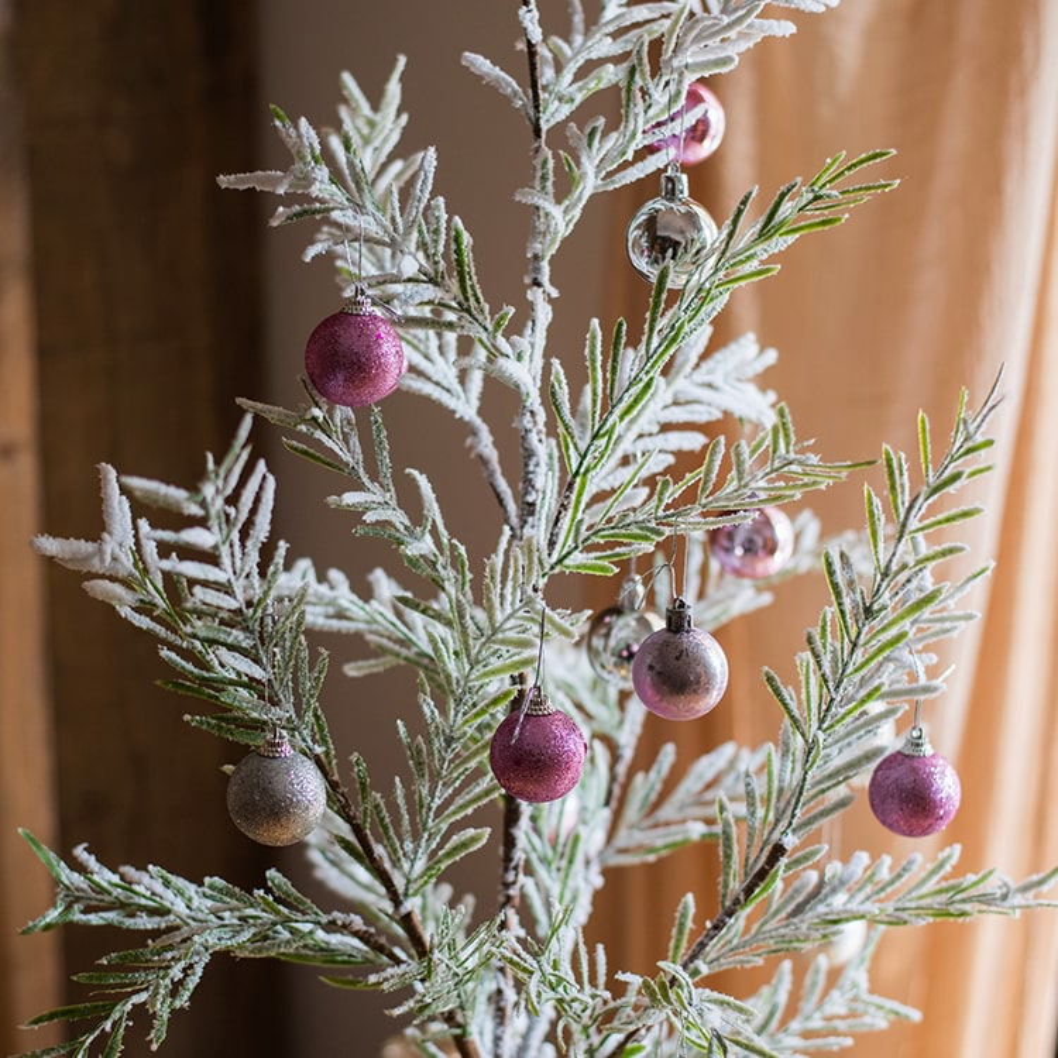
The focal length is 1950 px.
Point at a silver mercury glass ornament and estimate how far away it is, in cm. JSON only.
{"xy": [670, 232], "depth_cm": 62.5}
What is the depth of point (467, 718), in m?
0.637
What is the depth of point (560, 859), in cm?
77.2
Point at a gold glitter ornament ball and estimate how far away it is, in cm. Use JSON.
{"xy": [277, 794], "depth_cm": 61.0}
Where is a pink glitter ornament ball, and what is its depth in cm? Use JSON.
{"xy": [680, 667], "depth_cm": 62.6}
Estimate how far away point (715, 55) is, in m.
0.619
